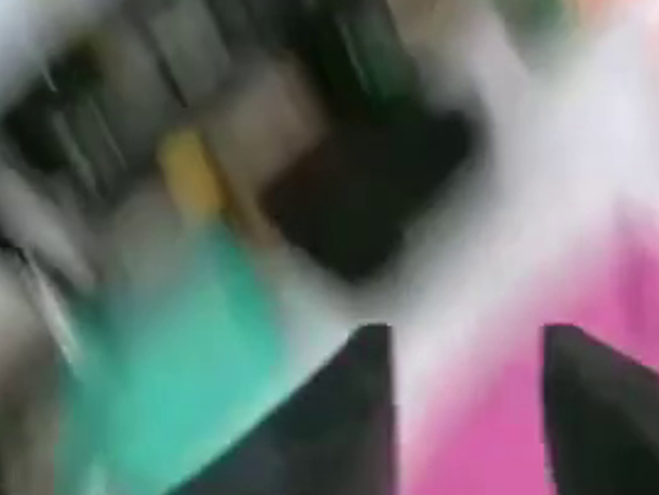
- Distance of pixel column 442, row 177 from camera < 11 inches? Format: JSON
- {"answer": false}
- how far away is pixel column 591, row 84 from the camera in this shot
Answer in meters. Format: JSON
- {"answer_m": 0.537}
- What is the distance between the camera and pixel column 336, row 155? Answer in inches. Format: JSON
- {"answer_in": 22.7}
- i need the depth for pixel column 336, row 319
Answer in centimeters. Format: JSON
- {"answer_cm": 58.0}
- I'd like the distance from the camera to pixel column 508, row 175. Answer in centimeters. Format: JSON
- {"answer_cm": 54.3}
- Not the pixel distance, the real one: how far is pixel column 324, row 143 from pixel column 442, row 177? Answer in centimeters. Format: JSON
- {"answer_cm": 9.1}
